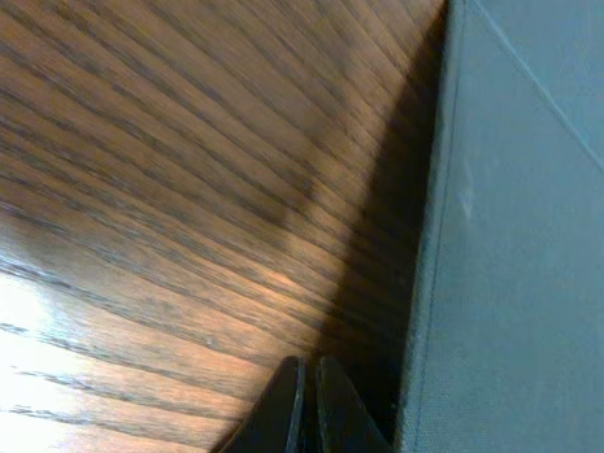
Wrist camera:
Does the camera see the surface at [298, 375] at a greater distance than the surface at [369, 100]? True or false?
false
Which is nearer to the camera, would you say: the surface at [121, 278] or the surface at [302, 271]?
the surface at [121, 278]
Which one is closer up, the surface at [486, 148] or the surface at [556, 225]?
the surface at [486, 148]
